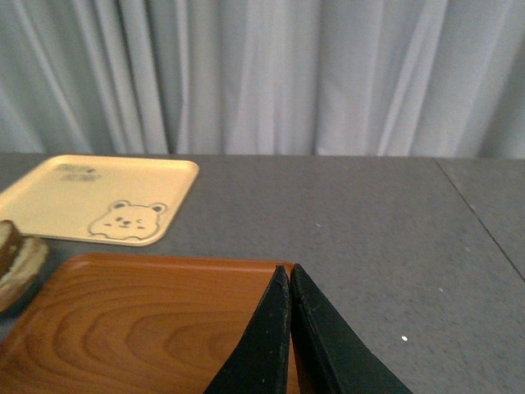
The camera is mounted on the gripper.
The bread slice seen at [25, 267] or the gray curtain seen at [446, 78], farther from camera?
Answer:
the gray curtain
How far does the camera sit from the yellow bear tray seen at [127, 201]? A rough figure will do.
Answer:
53 cm
